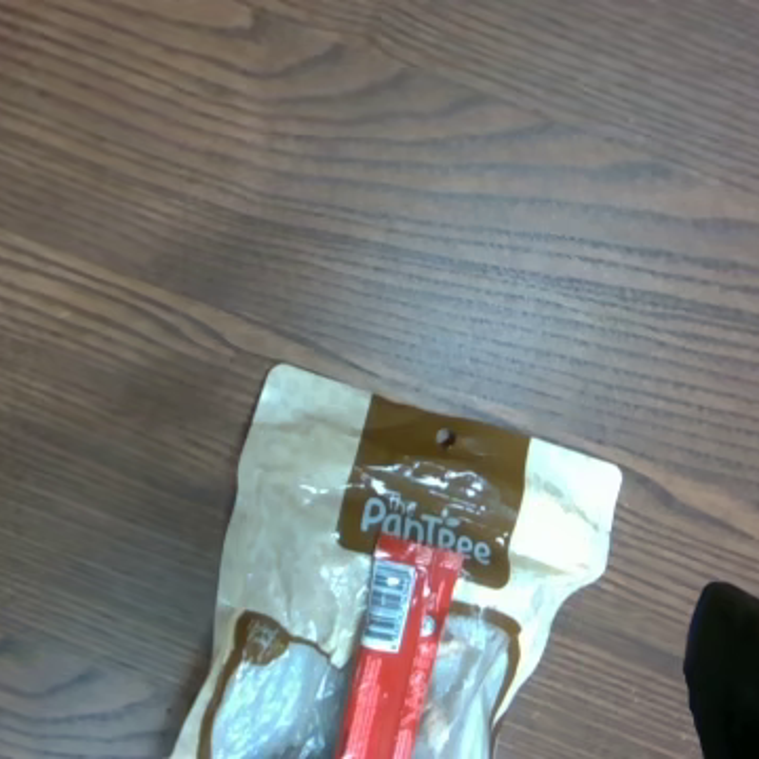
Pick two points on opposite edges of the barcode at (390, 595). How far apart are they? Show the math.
Actual span ≈ 3.3 cm
Opposite edges: (381, 651), (396, 563)
Span in pixels = √((396 - 381)² + (651 - 563)²) = 89 px
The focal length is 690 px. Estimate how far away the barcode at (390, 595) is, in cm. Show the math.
Distance from the camera = focal length × actual span / span in pixels = 690 × 3.3 / 89 = 25.6 cm
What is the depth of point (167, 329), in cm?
28.7
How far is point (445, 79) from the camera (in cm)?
28.4
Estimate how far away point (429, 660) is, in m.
0.259
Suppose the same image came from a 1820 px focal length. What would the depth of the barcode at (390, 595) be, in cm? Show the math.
Distance from the camera = focal length × actual span / span in pixels = 1820 × 3.3 / 89 = 67.5 cm
